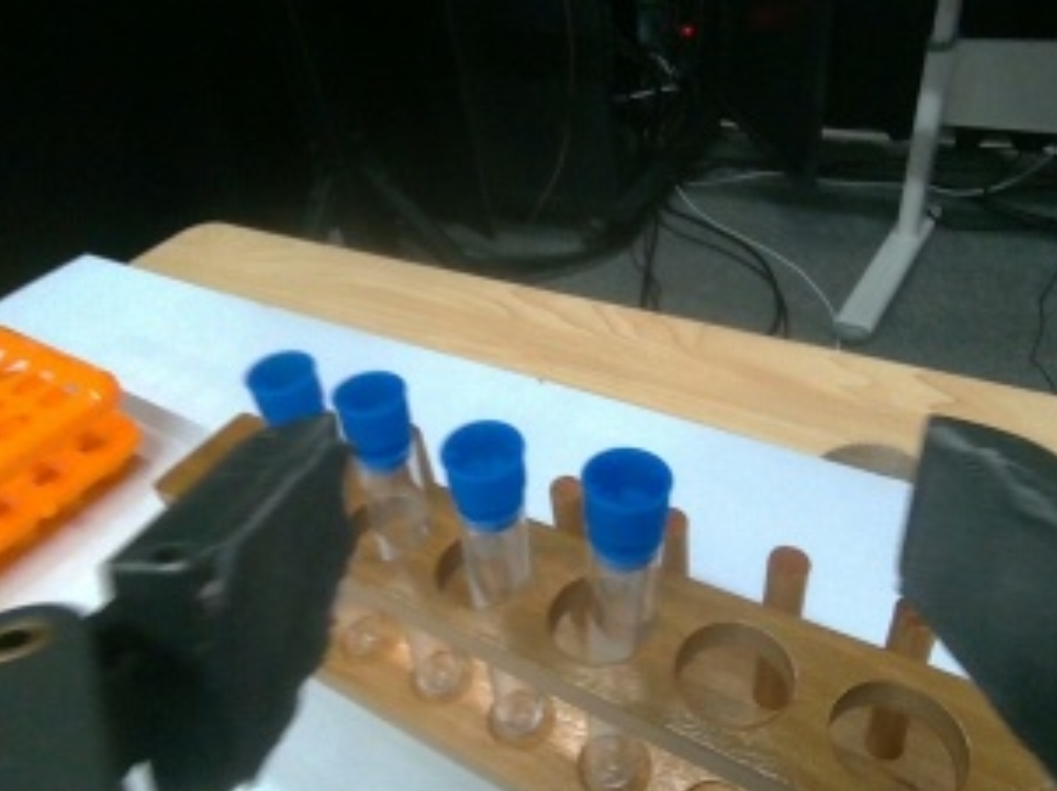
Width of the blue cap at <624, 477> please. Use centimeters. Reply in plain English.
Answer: A gripper closing on the blue cap at <624, 477> needs an opening of about 1.4 cm.
